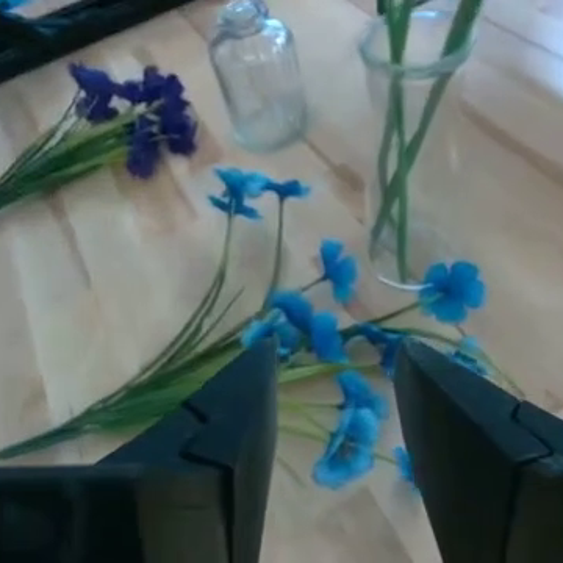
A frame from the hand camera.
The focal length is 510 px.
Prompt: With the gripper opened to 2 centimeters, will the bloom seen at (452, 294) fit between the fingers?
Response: No

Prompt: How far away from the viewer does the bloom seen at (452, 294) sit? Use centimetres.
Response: That's 28.2 centimeters.

